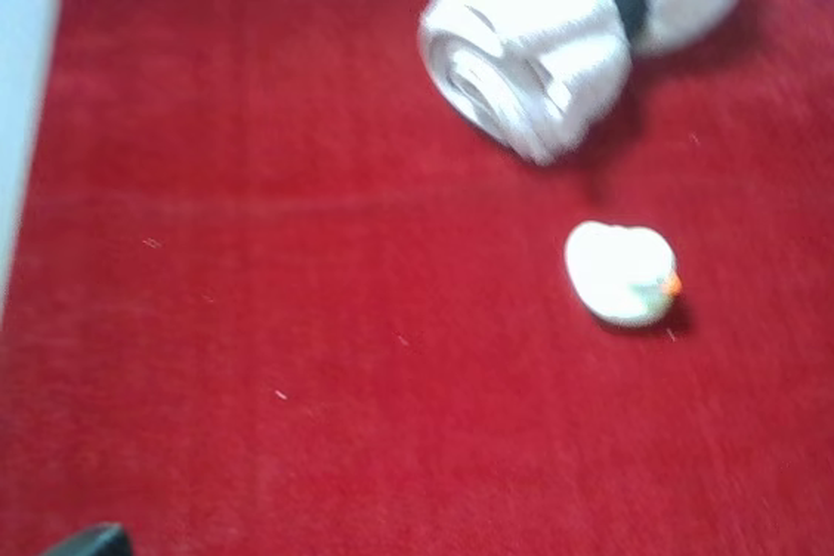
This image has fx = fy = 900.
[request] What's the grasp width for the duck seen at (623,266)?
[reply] The duck seen at (623,266) is roughly 5.2 centimeters across.
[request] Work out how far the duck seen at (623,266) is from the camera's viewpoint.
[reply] The duck seen at (623,266) sits 39.8 centimeters from the camera.
